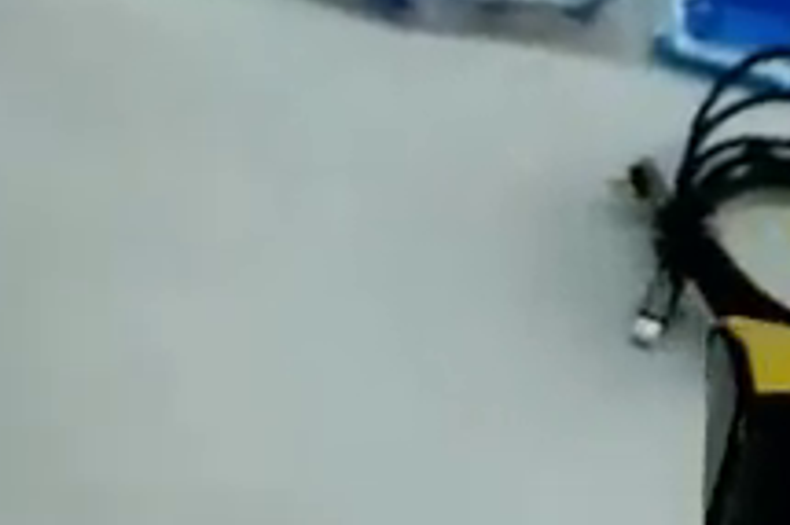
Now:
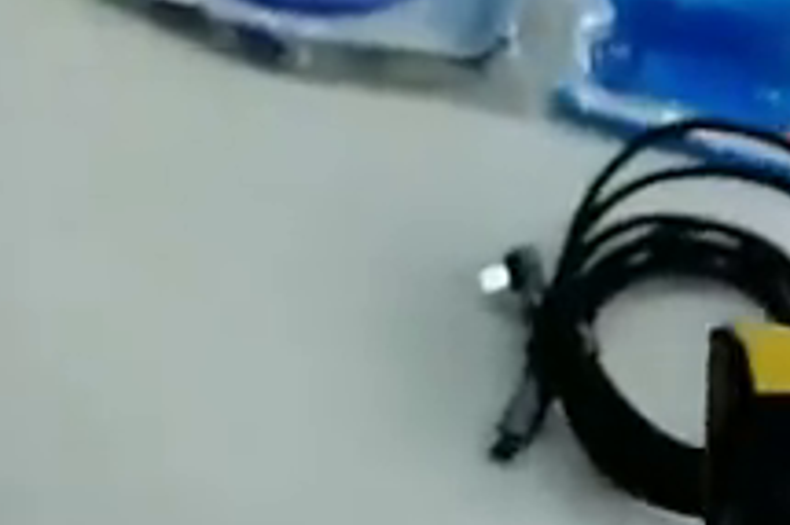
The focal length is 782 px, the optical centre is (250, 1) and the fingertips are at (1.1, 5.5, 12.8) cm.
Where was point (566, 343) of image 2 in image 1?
[694, 238]
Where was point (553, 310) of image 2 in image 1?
[677, 212]
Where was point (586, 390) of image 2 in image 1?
[718, 278]
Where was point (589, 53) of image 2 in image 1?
[683, 5]
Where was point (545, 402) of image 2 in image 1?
[679, 289]
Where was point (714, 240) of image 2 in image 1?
out of view
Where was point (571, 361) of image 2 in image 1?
[702, 253]
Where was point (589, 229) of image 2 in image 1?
[699, 146]
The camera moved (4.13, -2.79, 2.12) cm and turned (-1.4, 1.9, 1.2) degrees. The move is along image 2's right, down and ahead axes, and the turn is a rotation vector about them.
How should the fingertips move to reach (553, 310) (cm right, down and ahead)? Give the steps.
Same point in image 1: (677, 212)
Lens distortion: large, but it mostly cancels out here
With the camera's turn undone = (677, 212) rotated by (1.4, -1.9, -1.2) degrees = (645, 180)
Shift in y = 180 - 310 = -130 px
Pixels from centre = 180 - 1 = 179 px
Depth = (focal length · move down - pixels from centre · move ahead) / shift = (782 · (-2.79) - 179 · 2.12) / (-130) = (-2181.78 - 379.48) / (-130) = -2561.26 / (-130) = 19.7 cm
Right of the camera ≈ 8.6 cm
Down from the camera ≈ 8.8 cm
Offset = (right, down, depth) - fingertips = (8.6, 8.8, 19.7) - (1.1, 5.5, 12.8) = (7.5, 3.3, 6.9) cm
Between the fingers? no
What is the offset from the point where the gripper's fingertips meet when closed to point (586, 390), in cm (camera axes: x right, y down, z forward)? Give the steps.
Same point in image 1: (718, 278)
Lens distortion: too large to triangulate
Estimated depth ≈ 16.5 cm
Right of the camera ≈ 8.4 cm
Down from the camera ≈ 9.8 cm
Offset = (right, down, depth) - fingertips = (8.4, 9.8, 16.5) - (1.1, 5.5, 12.8) = (7.3, 4.3, 3.7) cm
Between the fingers? no
